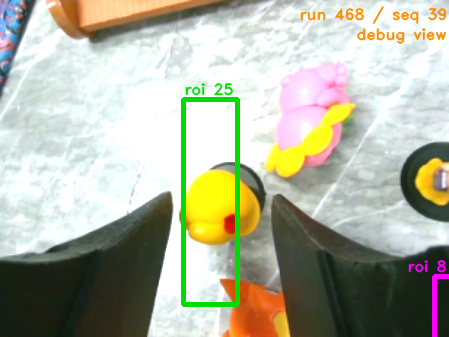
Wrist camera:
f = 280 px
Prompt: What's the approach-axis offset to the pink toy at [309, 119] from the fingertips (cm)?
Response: 2.7 cm.

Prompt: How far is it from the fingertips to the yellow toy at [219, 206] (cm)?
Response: 2.0 cm.

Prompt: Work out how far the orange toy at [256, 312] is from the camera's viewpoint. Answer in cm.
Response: 14.5 cm.

